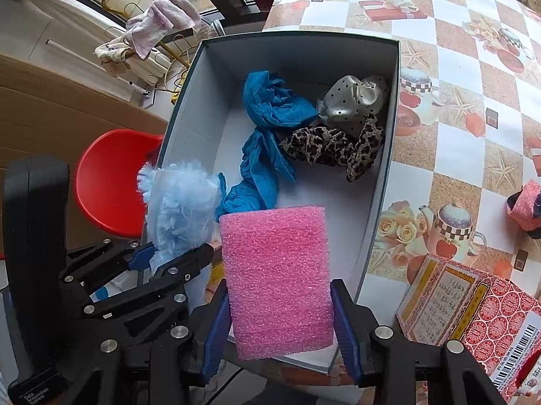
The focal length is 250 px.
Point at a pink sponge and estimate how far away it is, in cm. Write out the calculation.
Position in the image: (276, 252)
Opposite edges: (227, 287), (329, 277)
Size in pixels = sqrt((329 - 227)**2 + (287 - 277)**2) = 102 px
Actual size ~ 4.7 cm
Depth = focal length * actual size / size in pixels = 250 * 4.7 / 102 = 11.5 cm
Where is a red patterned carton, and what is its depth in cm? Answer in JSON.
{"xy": [453, 301], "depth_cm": 12.6}
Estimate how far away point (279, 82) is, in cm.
22.2
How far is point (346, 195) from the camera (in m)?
0.257
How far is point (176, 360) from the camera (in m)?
0.059
